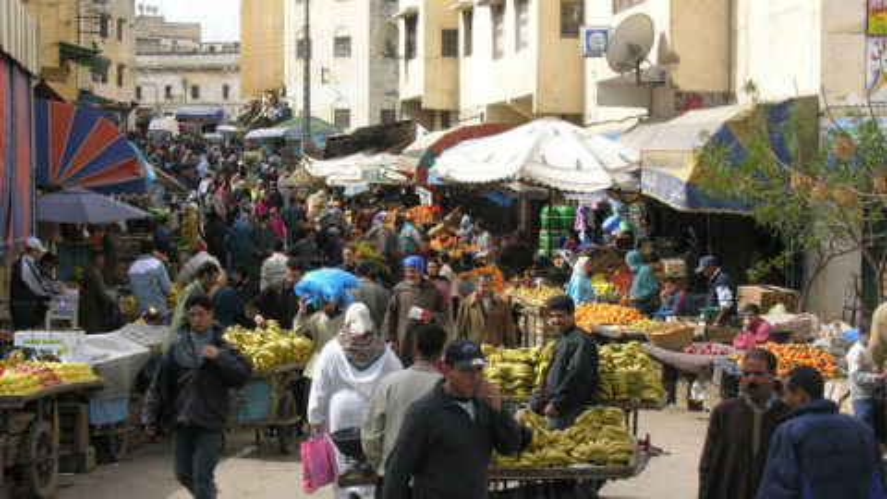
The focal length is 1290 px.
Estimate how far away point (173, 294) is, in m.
16.188
